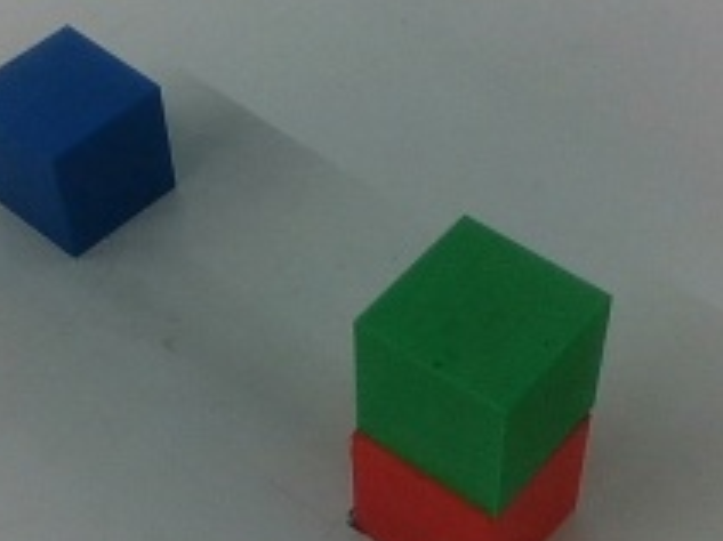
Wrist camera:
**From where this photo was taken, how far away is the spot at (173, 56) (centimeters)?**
Estimated at 62.5 cm.

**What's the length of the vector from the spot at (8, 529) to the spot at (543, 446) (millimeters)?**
178 mm or so.

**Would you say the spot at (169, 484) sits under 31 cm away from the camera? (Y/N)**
N.

